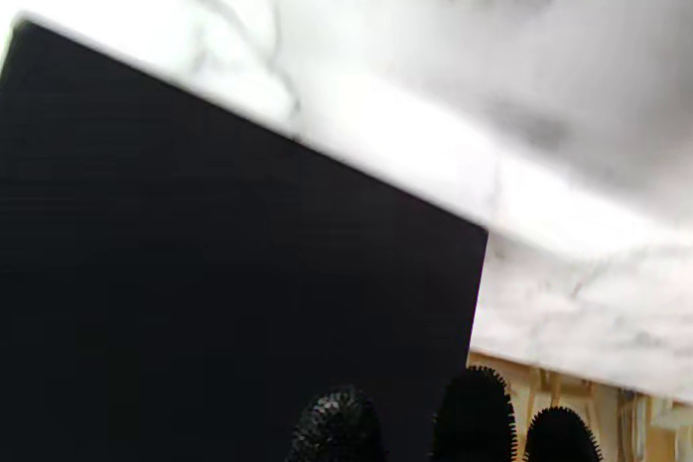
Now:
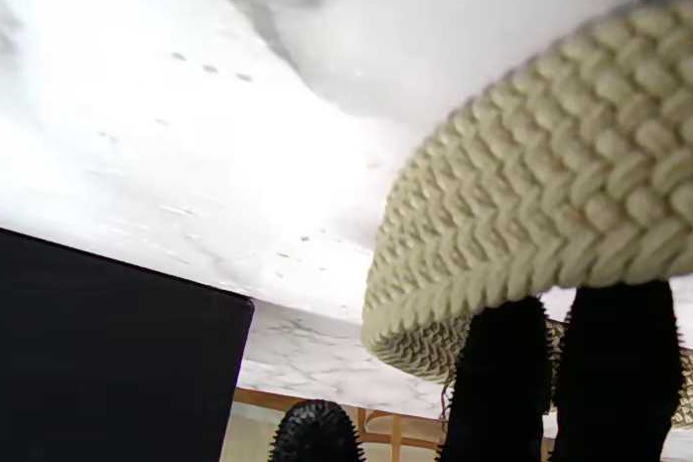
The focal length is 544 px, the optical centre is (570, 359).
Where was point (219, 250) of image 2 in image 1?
[514, 180]
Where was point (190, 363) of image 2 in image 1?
[447, 280]
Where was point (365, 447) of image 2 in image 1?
hidden
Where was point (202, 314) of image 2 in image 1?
[455, 238]
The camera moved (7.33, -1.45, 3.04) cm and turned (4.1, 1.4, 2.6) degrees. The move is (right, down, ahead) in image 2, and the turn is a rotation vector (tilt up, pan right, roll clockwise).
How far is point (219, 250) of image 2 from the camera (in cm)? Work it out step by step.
In image 1: (514, 180)
Lens distortion: small
Corrected for the turn = (514, 180) rotated by (-4.1, -1.4, -2.6) degrees = (495, 225)
Disparity in x = 495 − 219 = 276 px
Pixels from centre = 495 − 570 = -75 px
Depth = (focal length × move right − pixels from centre × move ahead) / disparity = (544 × 7.33 − (-75) × 3.04) / 276 = (3987.52 − (-228)) / 276 = 4215.52 / 276 = 15.3 cm
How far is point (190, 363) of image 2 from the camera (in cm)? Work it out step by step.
In image 1: (447, 280)
Lens distortion: small
Corrected for the turn = (447, 280) rotated by (-4.1, -1.4, -2.6) degrees = (431, 325)
Disparity in x = 431 − 190 = 241 px
Pixels from centre = 431 − 570 = -139 px
Depth = (focal length × move right − pixels from centre × move ahead) / disparity = (544 × 7.33 − (-139) × 3.04) / 241 = (3987.52 − (-422.56)) / 241 = 4410.08 / 241 = 18.3 cm
